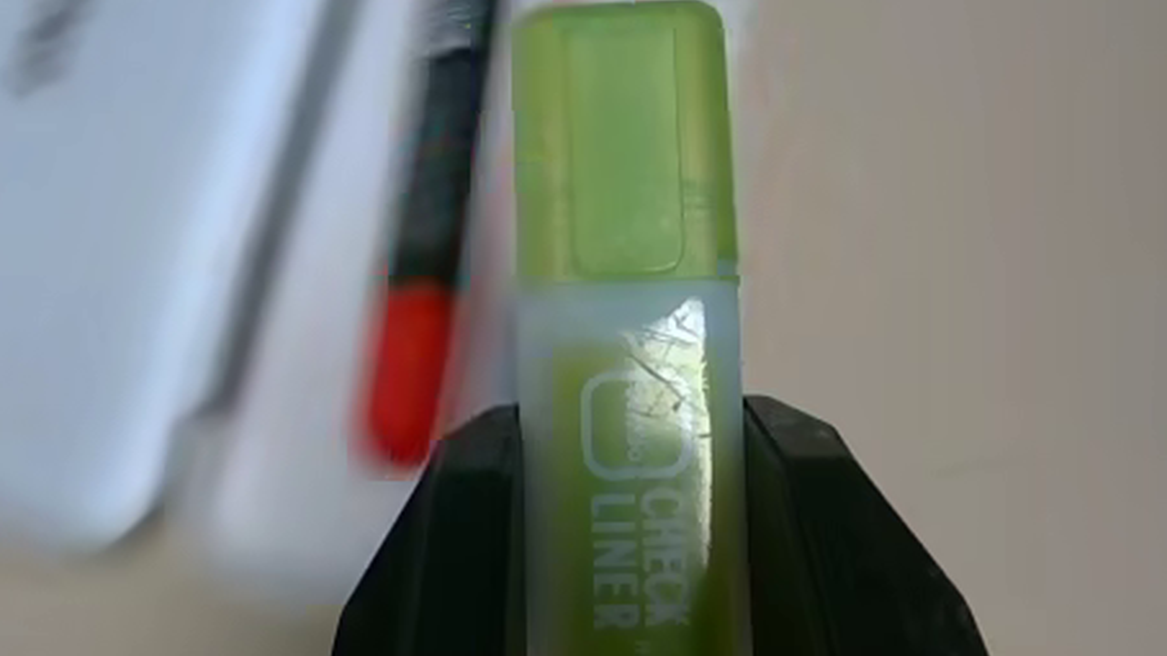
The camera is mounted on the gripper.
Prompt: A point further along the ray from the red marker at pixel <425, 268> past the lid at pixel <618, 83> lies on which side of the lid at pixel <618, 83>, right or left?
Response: Right.

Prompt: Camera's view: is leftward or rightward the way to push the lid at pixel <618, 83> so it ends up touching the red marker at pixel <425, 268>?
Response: Leftward.

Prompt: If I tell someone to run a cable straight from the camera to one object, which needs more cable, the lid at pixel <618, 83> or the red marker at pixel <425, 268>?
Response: The red marker.

